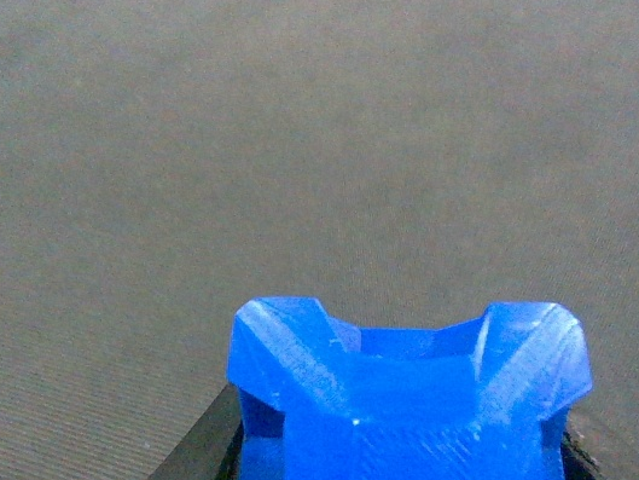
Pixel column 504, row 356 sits 3 in from the camera.
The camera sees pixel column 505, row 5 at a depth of 17 in.
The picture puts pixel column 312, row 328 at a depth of 3 in.
